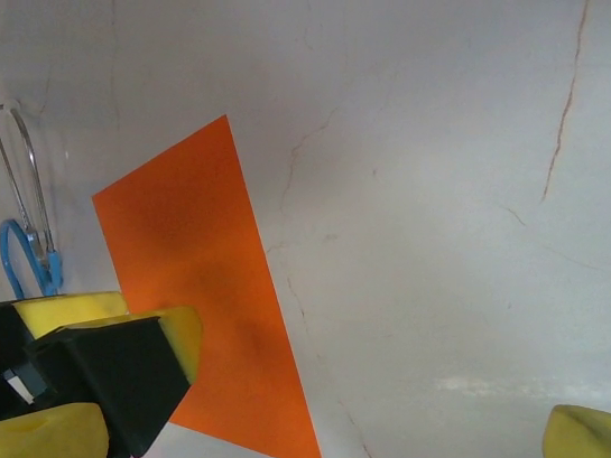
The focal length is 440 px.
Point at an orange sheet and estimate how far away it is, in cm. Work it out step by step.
Position in the image: (178, 224)
Edge pixels: (159, 156), (239, 445)
Span in the image = sqrt((239 - 159)^2 + (445 - 156)^2) = 300 px
Real span ≈ 19.6 cm
Distance from the camera = focal length * real span / span in the image = 440 * 19.6 / 300 = 28.7 cm
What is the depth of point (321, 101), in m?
0.17
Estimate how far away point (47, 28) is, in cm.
32.2
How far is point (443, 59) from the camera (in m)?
0.14
